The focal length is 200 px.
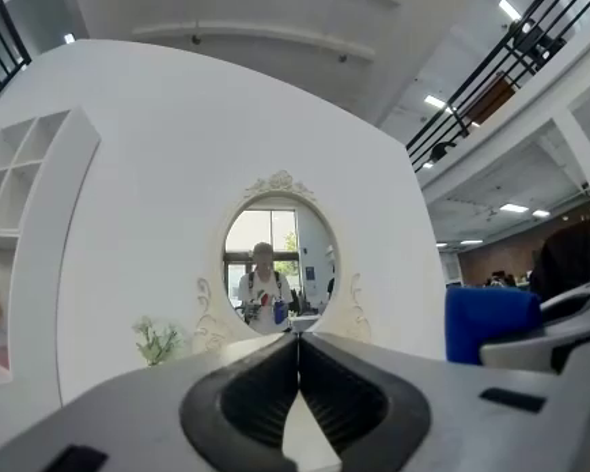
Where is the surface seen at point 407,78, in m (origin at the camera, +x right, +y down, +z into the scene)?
(2.385, -3.337, 3.348)

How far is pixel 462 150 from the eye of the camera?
2312mm

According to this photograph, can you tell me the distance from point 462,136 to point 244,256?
363.4 centimetres

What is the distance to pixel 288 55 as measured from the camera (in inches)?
135.13

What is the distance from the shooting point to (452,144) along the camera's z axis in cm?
275.8

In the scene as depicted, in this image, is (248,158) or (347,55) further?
(347,55)

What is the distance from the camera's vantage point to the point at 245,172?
873 mm

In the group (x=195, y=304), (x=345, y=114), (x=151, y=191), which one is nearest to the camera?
(x=195, y=304)

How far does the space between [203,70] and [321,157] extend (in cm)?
105.3

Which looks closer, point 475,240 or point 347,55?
point 347,55

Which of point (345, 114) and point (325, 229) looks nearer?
point (325, 229)

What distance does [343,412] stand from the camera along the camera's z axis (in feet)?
0.231

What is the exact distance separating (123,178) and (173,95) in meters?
0.605

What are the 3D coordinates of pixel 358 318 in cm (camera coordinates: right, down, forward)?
(25.2, 33.4, 77.2)

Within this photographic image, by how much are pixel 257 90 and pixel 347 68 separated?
160.65 inches

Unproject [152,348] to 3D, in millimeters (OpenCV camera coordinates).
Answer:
(-452, 364, 532)

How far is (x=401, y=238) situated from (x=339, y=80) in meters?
4.727

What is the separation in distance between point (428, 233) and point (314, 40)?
4.486 m

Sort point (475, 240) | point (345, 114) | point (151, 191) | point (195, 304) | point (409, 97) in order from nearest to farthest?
point (195, 304), point (151, 191), point (345, 114), point (409, 97), point (475, 240)

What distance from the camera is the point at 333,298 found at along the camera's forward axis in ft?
2.557

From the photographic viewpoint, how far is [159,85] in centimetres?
96.9

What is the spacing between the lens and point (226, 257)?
2.474 ft

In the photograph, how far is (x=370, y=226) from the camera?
94.0 cm
